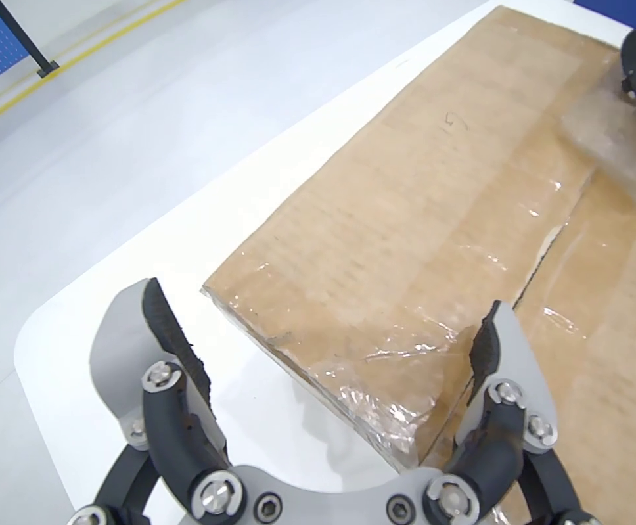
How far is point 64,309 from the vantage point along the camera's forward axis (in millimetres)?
339

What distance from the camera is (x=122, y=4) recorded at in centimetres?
212.0

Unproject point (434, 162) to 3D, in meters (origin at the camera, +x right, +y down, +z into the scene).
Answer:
(0.062, -0.053, 0.170)

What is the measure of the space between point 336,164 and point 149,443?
0.151 metres

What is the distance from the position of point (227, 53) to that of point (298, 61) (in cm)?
43.2

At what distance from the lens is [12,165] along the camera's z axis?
1.573 meters

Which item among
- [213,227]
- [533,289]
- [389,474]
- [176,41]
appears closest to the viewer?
[533,289]

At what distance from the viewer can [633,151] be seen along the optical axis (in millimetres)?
162

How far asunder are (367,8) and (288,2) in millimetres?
510

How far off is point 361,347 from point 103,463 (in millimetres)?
280

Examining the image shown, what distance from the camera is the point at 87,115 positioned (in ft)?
5.531

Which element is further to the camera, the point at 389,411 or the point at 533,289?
the point at 533,289

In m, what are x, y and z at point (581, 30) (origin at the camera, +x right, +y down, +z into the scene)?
(0.438, -0.391, 0.501)

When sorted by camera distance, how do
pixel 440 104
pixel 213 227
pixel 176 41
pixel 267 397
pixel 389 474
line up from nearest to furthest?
pixel 440 104
pixel 389 474
pixel 267 397
pixel 213 227
pixel 176 41

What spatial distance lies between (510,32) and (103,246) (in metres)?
1.417

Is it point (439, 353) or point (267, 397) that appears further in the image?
point (267, 397)

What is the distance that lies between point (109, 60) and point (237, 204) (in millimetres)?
2235

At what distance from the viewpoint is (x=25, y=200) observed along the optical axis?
1.434 m

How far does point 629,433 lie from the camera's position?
9.9 centimetres

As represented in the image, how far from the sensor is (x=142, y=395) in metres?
0.073

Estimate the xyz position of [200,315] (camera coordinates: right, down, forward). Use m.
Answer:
(-0.119, 0.054, 0.317)

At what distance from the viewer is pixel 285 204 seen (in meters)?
0.165

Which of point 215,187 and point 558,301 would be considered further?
point 215,187
